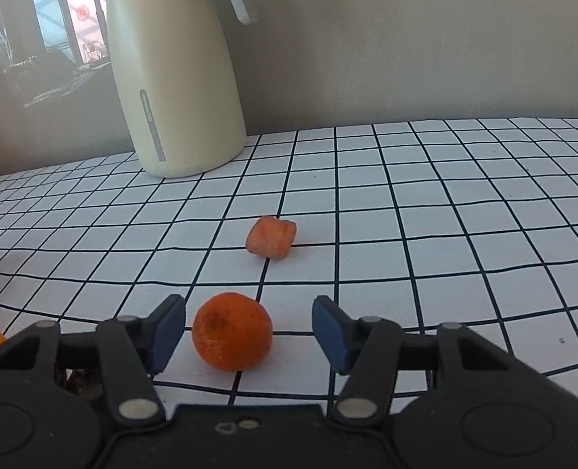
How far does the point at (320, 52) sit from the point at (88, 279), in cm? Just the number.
36.5
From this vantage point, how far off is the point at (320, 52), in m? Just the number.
0.421
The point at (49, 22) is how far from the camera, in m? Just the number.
0.413
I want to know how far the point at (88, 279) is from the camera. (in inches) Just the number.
10.1
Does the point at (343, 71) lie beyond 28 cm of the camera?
Yes.
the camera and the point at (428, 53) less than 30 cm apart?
No.
